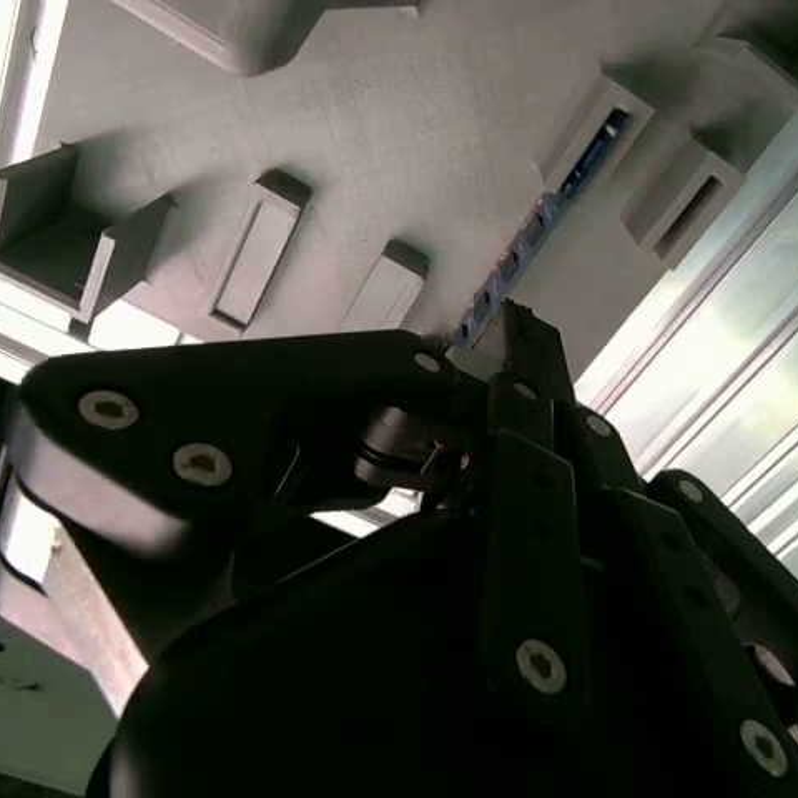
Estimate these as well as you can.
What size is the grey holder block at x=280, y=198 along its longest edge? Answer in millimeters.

59

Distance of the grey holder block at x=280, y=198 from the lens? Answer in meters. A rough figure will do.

0.21

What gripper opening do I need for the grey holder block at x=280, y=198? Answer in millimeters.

16

